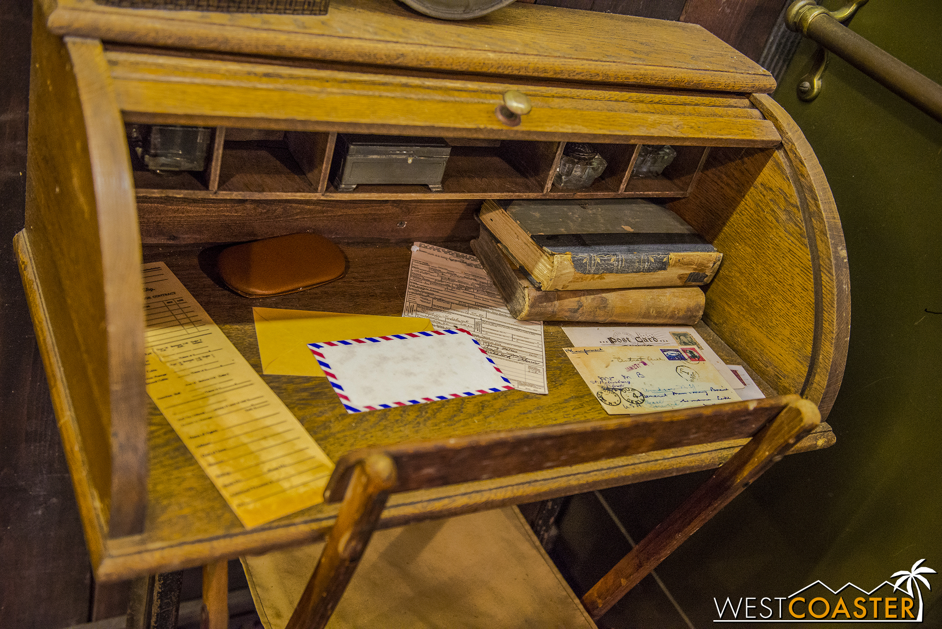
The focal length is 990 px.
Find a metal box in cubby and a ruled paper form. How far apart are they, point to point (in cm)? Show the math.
Metal box in cubby: at (389, 161), depth ≈ 95.3 cm
Ruled paper form: at (225, 408), depth ≈ 87.1 cm
Offset across the image ≈ 26.8 cm
Depth offset = 95.3 − 87.1 = 8.2 cm
Straight-line distance = √(offset across the image² + depth offset²) = √(26.8² + 8.2²) = 28.0 cm
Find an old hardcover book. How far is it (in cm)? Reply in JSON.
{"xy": [600, 244], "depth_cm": 106.1}
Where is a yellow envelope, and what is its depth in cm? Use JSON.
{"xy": [318, 328], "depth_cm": 99.7}
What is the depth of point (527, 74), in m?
0.897
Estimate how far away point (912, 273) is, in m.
1.123
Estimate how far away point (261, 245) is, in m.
1.061
